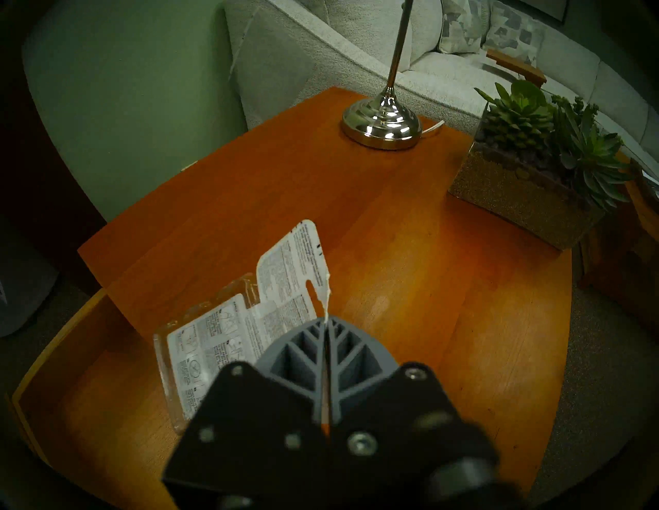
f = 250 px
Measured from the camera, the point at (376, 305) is 25.5 cm away.
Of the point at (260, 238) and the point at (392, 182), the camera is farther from the point at (392, 182).
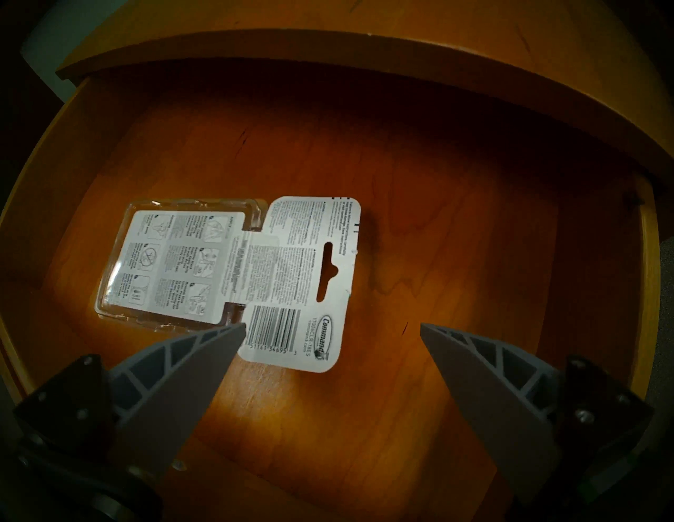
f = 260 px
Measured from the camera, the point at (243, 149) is 21.1 cm away.
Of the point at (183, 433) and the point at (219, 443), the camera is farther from the point at (219, 443).
